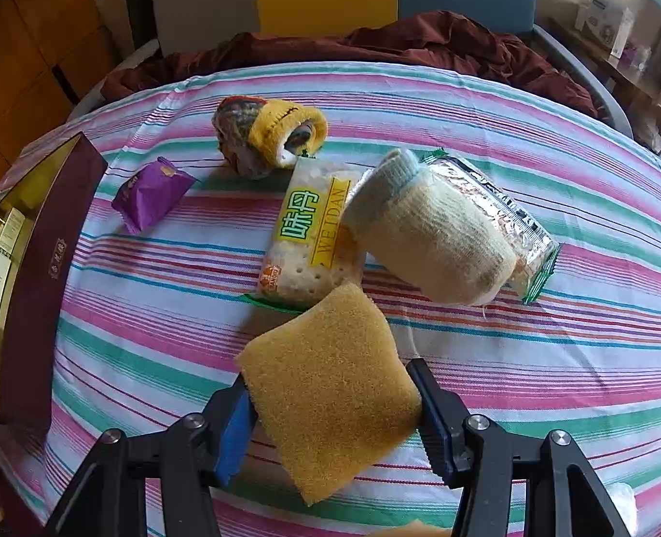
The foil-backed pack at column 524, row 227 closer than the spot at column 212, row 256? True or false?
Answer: true
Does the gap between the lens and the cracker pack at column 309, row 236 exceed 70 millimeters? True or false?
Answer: true
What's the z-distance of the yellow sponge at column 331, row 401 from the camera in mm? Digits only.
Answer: 89
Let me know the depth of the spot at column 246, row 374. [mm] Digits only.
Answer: 94
